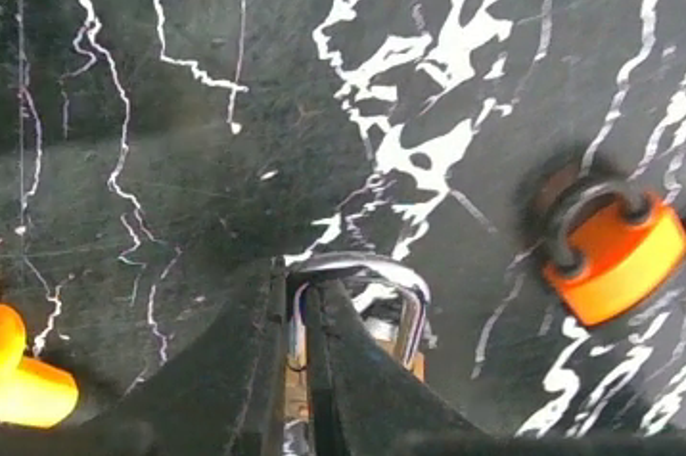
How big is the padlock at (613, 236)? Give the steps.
True span ≈ 4.2 cm
Opposite edges: (550, 285), (661, 200)
Apparent span = sqrt((661 - 550)^2 + (285 - 200)^2) = 140 px
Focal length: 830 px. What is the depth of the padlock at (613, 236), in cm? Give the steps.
Depth = focal length * true span / apparent span = 830 * 4.2 / 140 = 24.9 cm
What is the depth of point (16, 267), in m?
0.170
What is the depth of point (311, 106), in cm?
17.9
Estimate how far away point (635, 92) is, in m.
0.232
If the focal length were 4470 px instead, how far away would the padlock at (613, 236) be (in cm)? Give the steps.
Depth = focal length * true span / apparent span = 4470 * 4.2 / 140 = 134.1 cm
